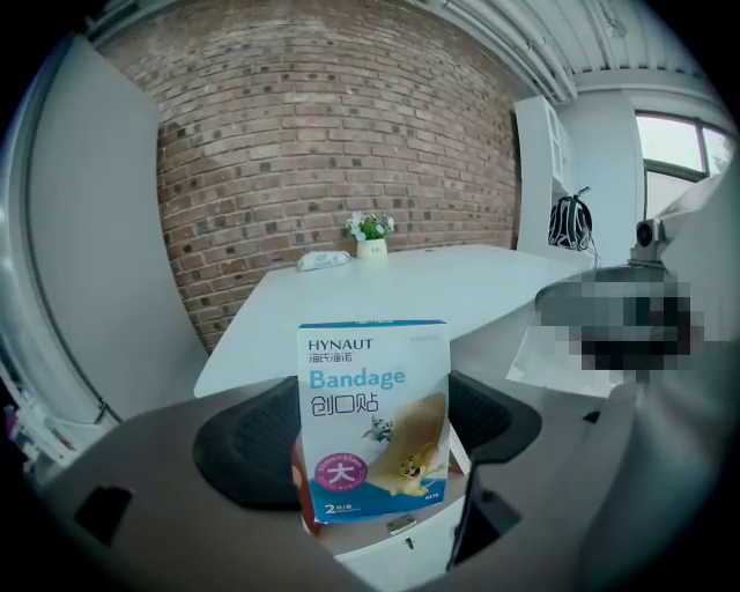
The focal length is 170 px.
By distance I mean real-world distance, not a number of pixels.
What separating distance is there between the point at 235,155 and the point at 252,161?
74 mm

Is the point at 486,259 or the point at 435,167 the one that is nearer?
the point at 486,259

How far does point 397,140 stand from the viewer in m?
0.643

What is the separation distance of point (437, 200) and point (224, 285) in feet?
3.539

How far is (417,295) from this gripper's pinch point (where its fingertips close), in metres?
0.275

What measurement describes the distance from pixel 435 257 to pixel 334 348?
0.699m

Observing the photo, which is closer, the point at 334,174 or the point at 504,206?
the point at 334,174

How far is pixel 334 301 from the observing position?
1.176 feet

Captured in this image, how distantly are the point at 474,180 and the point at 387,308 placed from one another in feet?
3.591

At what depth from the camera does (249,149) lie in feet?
1.485

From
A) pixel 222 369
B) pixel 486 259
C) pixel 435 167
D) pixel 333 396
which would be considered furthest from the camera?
pixel 435 167

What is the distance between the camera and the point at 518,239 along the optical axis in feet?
3.860

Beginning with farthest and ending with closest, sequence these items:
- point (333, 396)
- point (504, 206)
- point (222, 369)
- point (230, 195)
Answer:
1. point (504, 206)
2. point (230, 195)
3. point (222, 369)
4. point (333, 396)

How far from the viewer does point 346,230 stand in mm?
714

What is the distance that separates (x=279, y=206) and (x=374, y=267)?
43.4 centimetres

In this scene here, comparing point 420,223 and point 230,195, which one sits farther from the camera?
point 420,223

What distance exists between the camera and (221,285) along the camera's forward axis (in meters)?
0.580

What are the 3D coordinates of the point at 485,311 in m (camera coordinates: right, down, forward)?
(0.206, 0.034, 0.285)

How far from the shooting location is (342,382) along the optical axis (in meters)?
0.078

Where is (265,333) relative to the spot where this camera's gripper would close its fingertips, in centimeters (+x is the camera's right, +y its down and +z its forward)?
(-18.2, 1.3, 14.6)

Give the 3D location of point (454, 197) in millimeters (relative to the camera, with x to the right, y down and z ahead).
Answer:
(471, -545, 865)

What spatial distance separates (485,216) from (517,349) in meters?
0.887

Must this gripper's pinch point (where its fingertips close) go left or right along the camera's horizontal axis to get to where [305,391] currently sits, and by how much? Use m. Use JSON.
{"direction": "left", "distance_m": 0.040}

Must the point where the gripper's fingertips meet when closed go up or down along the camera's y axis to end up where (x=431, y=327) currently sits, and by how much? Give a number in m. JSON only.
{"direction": "up", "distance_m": 0.034}

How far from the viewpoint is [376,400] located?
0.079 meters

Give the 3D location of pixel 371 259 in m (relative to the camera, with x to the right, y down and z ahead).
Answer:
(-0.001, -0.133, 0.688)

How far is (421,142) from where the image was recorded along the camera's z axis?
68.5cm
